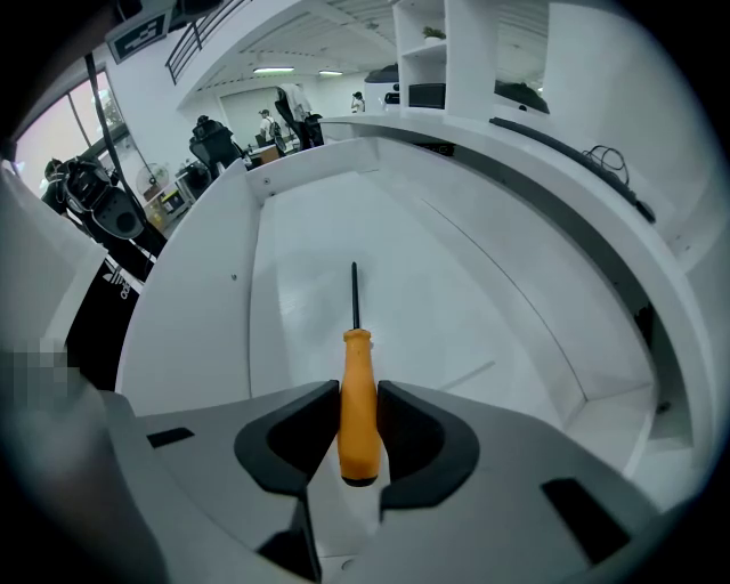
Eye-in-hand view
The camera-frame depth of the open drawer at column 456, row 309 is 13.6 centimeters.
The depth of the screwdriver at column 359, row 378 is 10.6 centimeters.
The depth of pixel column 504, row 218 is 12.8 centimeters.
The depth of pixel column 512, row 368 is 10.3 centimeters.
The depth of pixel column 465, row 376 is 10.7 centimeters.
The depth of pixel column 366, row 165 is 31.6 centimeters.
